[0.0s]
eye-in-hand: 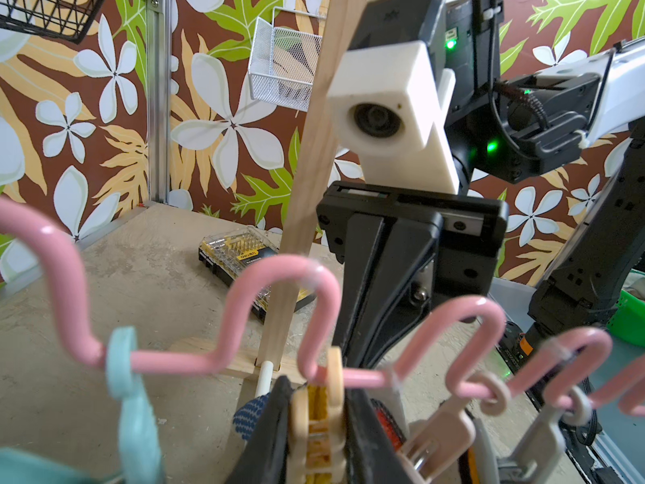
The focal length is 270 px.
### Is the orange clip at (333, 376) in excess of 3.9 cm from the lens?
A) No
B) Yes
B)

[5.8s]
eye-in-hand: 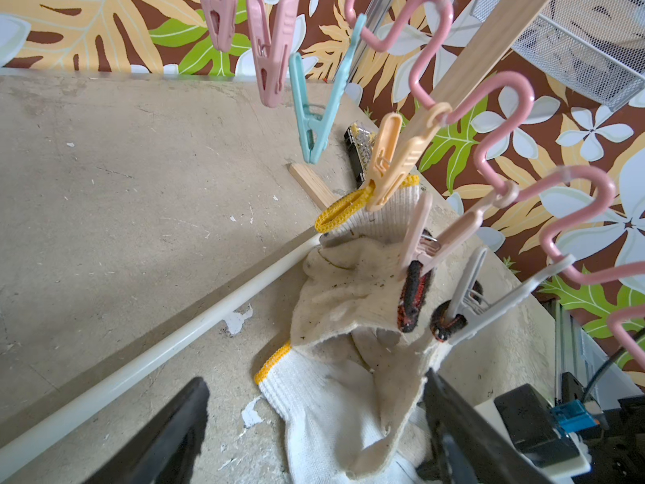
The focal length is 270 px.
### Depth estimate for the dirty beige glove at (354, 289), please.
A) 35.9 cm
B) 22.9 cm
B)

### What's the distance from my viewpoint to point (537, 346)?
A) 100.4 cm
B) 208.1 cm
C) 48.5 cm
C)

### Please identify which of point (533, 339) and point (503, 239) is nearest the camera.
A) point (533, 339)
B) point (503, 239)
A)

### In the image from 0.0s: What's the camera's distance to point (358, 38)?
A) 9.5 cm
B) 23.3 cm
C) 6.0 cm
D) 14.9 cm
A)

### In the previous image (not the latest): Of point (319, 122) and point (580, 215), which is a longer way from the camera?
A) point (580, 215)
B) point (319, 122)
A)

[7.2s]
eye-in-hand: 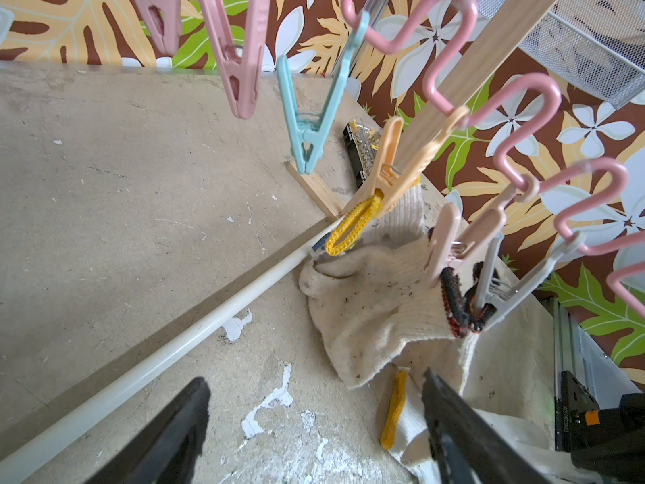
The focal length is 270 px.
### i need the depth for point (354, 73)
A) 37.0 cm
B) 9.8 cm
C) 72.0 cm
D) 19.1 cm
C)

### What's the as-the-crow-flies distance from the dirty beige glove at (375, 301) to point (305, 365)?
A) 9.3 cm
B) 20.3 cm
A)

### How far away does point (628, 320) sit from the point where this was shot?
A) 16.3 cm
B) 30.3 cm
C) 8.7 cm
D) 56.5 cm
D)

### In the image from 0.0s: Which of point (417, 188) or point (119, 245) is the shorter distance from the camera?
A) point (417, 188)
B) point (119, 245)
A)

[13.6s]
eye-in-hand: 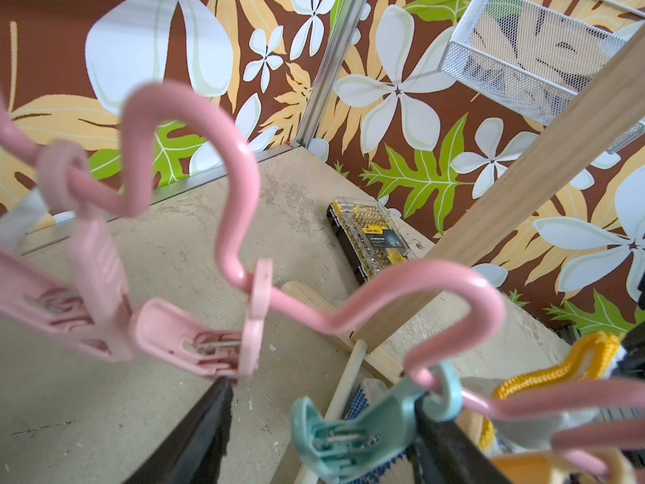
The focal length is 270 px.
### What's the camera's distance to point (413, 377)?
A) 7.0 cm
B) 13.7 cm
A)

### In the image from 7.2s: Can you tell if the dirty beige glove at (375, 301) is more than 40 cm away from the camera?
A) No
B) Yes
A)

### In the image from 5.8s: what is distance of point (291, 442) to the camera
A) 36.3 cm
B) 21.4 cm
B)

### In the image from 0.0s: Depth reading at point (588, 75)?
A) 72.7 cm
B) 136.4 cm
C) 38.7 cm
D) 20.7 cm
D)

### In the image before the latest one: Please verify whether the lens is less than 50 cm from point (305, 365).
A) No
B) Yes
B)

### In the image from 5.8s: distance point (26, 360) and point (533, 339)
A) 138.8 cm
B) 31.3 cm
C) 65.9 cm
C)

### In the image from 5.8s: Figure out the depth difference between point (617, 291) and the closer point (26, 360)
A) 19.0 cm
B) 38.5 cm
B)

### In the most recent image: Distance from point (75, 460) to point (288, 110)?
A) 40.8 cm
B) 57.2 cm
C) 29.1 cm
B)

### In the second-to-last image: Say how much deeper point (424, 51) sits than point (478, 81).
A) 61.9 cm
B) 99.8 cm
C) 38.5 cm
C)

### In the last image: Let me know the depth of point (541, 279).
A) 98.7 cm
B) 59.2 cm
B)

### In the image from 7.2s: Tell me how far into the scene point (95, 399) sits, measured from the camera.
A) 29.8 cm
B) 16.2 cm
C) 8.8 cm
B)

